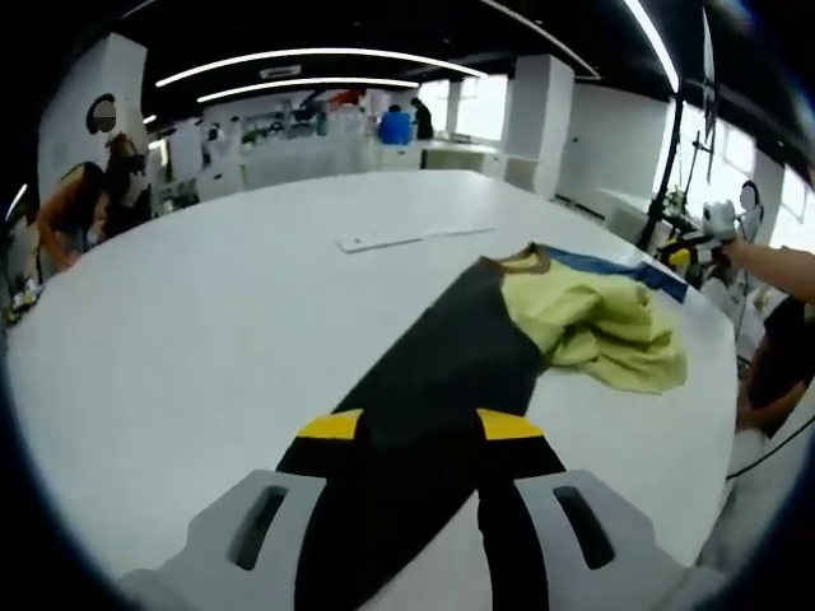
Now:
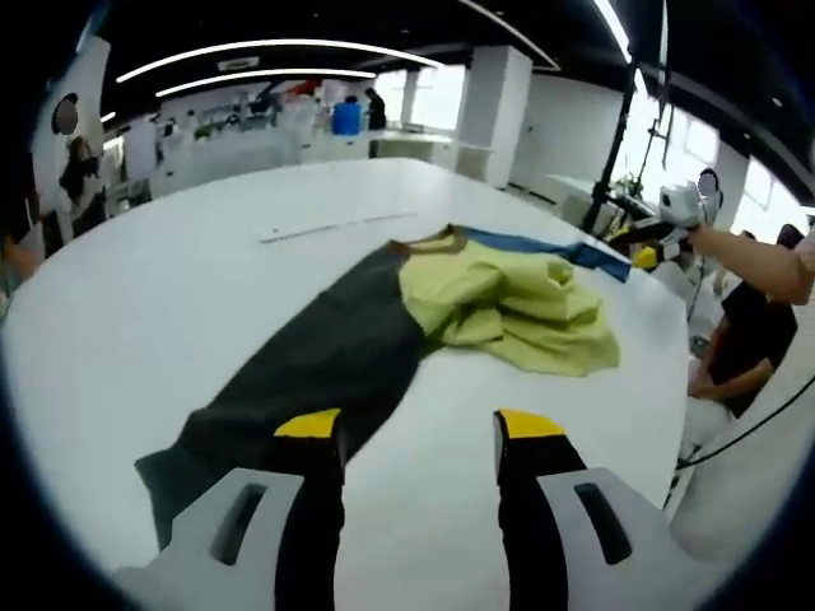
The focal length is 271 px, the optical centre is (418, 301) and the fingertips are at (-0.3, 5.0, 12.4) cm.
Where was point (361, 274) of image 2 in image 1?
[462, 291]
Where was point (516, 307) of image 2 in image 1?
[608, 329]
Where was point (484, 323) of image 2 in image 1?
[584, 345]
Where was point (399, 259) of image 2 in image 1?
[496, 277]
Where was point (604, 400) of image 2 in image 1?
[675, 415]
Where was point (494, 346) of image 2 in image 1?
[592, 366]
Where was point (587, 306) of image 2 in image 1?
[665, 328]
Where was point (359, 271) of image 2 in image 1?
[460, 289]
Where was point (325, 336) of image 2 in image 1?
[443, 355]
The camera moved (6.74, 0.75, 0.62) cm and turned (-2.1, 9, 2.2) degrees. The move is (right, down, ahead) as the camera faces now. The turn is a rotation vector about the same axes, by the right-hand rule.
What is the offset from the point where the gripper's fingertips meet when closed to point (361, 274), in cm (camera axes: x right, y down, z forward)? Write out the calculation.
In image 1: (462, 291)
Lens distortion: small
Corrected for the turn = (462, 291) rotated by (2.1, -9, -2.2) degrees = (419, 280)
Disparity in x = 419 − 361 = 58 px
Pixels from centre = 419 − 418 = 1 px
Depth = (focal length × move right − pixels from centre × move ahead) / disparity = (271 × 6.74 − 1 × 0.62) / 58 = (1826.54 − 0.62) / 58 = 1825.92 / 58 = 31.5 cm
Right of the camera ≈ -6.8 cm
Down from the camera ≈ -3.3 cm
From the fingertips = (right, down, depth) − fingertips = (-6.8, -3.3, 31.5) − (-0.3, 5.0, 12.4) = (-6.5, -8.3, 19.1) cm
Is that point where the fingertips would close? no
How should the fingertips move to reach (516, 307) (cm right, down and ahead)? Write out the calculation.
In image 1: (608, 329)
Lens distortion: too large to triangulate
Depth ≈ 26.1 cm
Right of the camera ≈ 9.9 cm
Down from the camera ≈ 0.6 cm
From the fingertips = (right, down, depth) − fingertips = (9.9, 0.6, 26.1) − (-0.3, 5.0, 12.4) = (10.2, -4.4, 13.7) cm
Is that point where the fingertips would close? no
